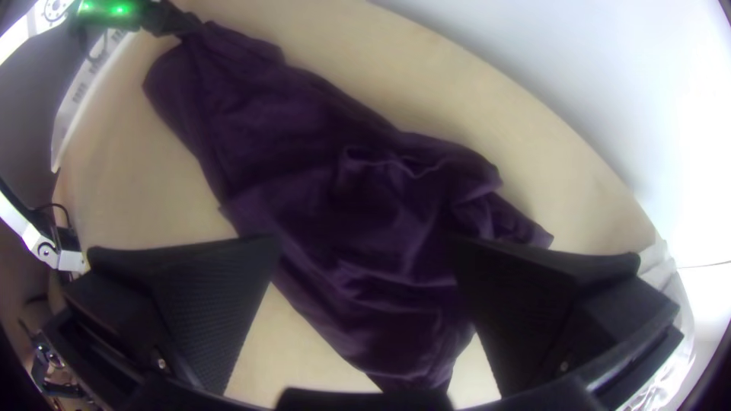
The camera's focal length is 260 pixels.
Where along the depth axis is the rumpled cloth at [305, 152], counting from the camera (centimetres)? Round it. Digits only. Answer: 24
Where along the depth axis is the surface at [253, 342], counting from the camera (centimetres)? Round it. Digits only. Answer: 22
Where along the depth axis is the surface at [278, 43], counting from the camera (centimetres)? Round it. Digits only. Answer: 30
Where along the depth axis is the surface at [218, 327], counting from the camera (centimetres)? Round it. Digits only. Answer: 6
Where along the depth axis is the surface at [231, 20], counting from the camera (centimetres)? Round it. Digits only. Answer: 33
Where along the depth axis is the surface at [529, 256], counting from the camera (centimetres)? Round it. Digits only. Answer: 6
